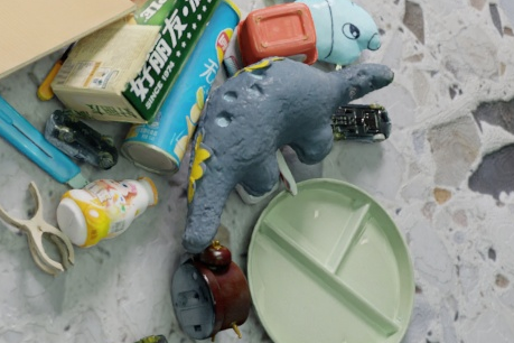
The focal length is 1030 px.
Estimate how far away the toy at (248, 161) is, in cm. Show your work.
Edges: (183, 231), (393, 74)
Physical span across the line of sight ~ 29.5 cm
Span in pixels = sqrt((393 - 183)**2 + (231 - 74)**2) = 262 px
Distance = focal length * physical span / span in pixels = 1030 * 29.5 / 262 = 116.0 cm
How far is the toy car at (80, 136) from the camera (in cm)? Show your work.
Edges: (48, 117), (113, 166)
Physical span across the line of sight ~ 8.8 cm
Span in pixels = sqrt((113 - 48)**2 + (166 - 117)**2) = 81 px
Distance = focal length * physical span / span in pixels = 1030 * 8.8 / 81 = 111.9 cm
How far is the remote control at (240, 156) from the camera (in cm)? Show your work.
Edges: (218, 86), (218, 215)
Physical span across the line of sight ~ 15.1 cm
Span in pixels = 215 - 86 = 129 px
Distance = focal length * physical span / span in pixels = 1030 * 15.1 / 129 = 120.6 cm
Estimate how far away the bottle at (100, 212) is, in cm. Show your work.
Edges: (57, 226), (157, 191)
Physical span across the line of sight ~ 11.3 cm
Span in pixels = sqrt((157 - 57)**2 + (226 - 191)**2) = 106 px
Distance = focal length * physical span / span in pixels = 1030 * 11.3 / 106 = 109.8 cm
